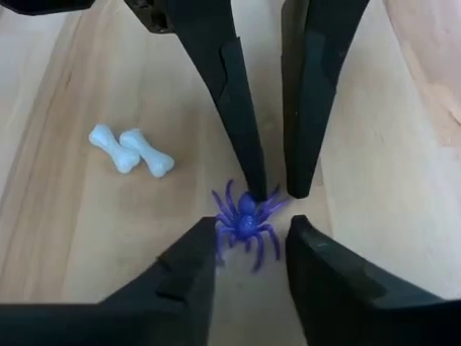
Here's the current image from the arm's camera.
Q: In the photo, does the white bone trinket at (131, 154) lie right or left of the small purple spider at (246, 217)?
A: left
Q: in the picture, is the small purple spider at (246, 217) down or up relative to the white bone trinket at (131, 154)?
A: down
